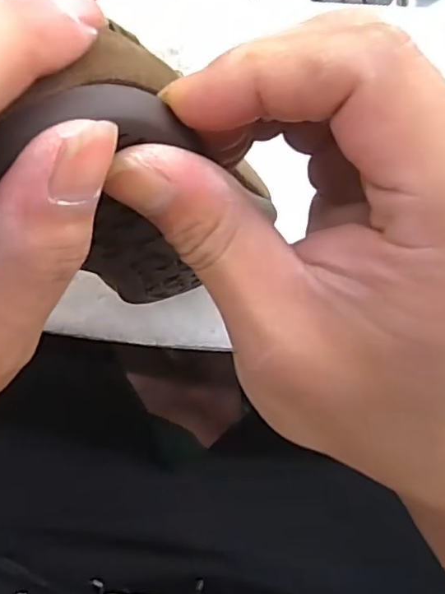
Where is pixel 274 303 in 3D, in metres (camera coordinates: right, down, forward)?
(0.012, 0.001, 0.141)

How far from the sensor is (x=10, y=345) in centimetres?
13.0

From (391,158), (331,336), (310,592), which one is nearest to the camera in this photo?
(391,158)

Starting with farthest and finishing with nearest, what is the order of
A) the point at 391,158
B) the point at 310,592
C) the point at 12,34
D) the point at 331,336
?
the point at 310,592
the point at 331,336
the point at 391,158
the point at 12,34

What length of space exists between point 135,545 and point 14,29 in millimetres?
435

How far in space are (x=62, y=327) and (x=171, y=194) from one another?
25.1 cm

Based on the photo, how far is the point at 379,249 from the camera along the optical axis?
129 mm

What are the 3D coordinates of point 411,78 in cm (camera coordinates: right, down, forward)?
(3.7, -4.3, 11.2)

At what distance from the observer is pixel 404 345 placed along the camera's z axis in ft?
0.436

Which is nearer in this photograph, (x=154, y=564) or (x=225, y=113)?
(x=225, y=113)

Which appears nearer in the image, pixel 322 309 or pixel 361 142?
pixel 361 142

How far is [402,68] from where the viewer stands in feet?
0.367

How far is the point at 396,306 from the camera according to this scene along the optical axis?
13.0cm

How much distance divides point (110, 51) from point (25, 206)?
4.3 centimetres

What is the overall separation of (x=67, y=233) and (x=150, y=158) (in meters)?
0.027

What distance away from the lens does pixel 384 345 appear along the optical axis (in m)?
0.135

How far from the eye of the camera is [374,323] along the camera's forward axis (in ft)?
0.440

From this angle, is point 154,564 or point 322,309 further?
point 154,564

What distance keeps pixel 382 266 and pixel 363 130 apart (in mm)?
30

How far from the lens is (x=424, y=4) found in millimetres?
509

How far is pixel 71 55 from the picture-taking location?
0.106 meters

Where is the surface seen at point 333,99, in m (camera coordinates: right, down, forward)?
(0.022, -0.041, 0.116)

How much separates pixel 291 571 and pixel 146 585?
103 millimetres
